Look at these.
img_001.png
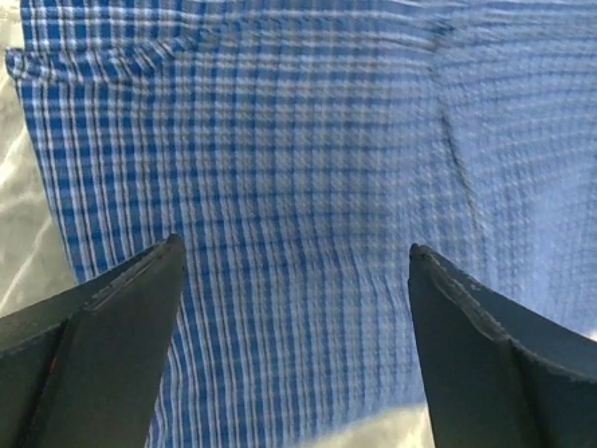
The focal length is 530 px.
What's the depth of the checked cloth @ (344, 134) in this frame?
approx. 20.2 centimetres
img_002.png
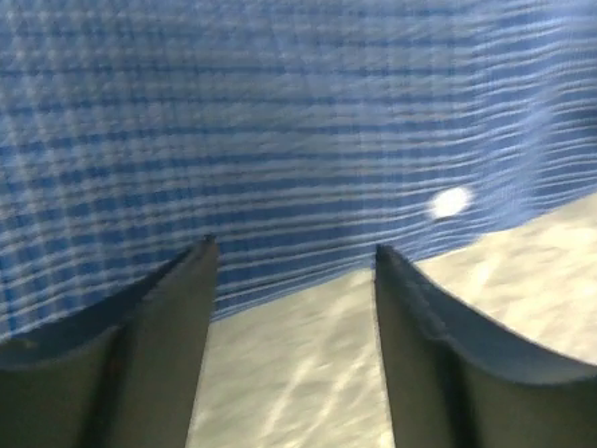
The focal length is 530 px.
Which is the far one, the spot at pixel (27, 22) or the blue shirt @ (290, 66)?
the blue shirt @ (290, 66)
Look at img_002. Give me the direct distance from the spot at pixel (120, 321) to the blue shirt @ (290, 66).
approx. 11.8 centimetres
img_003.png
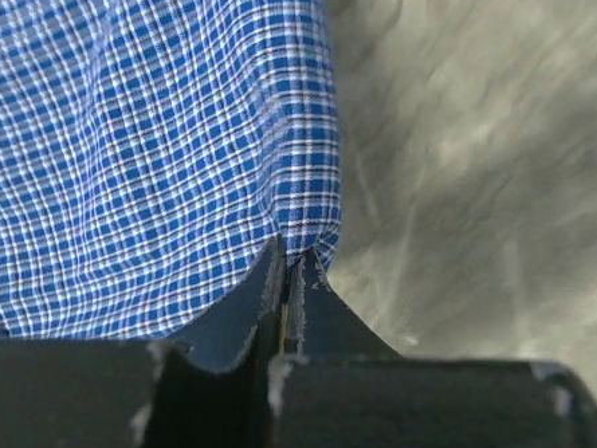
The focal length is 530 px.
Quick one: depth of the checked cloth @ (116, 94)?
approx. 20.2 centimetres
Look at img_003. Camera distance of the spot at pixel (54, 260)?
approx. 21.8 centimetres
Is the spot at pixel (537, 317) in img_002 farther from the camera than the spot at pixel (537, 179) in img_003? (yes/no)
yes
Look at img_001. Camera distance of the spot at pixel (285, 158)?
approx. 19.7 centimetres
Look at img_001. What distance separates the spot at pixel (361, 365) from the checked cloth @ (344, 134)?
approx. 10.1 centimetres
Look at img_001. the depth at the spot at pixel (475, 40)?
approx. 21.7 centimetres
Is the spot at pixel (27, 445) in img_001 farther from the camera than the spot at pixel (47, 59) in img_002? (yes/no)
no
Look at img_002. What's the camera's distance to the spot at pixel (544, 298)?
approx. 32.4 centimetres
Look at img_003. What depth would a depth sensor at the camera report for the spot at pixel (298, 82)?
approx. 16.3 centimetres
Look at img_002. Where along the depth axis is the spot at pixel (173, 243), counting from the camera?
approx. 18.2 centimetres
